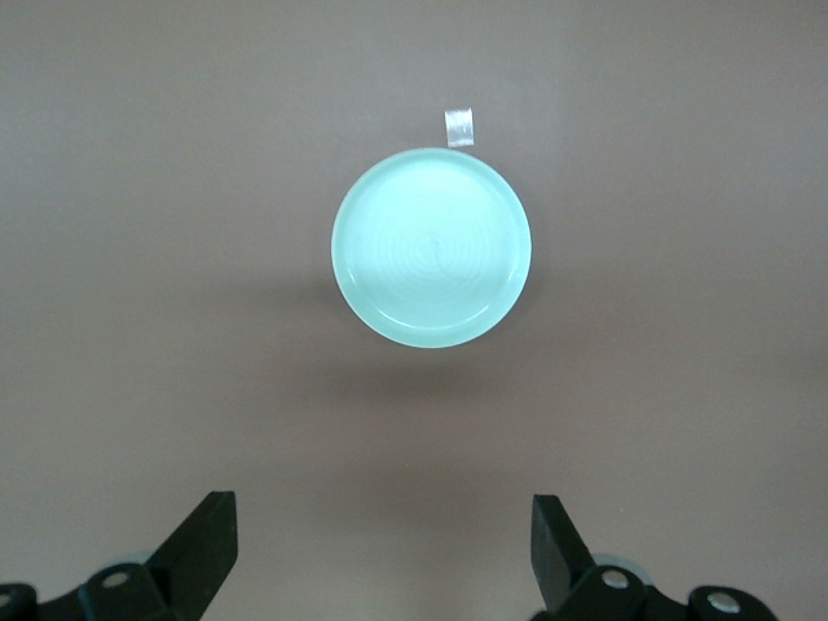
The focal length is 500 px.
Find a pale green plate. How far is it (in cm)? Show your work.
Location: (432, 239)
Endpoints: (361, 178), (501, 318)
Span in the image = √((501 − 361)² + (318 − 178)²) = 198 px
True span ≈ 18.6 cm
Distance from the camera = focal length × true span / span in the image = 500 × 18.6 / 198 = 47.0 cm
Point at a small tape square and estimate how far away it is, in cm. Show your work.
Location: (458, 119)
Endpoints: (458, 110), (461, 145)
Span in the image = √((461 − 458)² + (145 − 110)²) = 35 px
True span ≈ 3.0 cm
Distance from the camera = focal length × true span / span in the image = 500 × 3.0 / 35 = 42.9 cm
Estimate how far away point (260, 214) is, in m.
0.47
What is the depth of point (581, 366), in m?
0.52
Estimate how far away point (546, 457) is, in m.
0.54
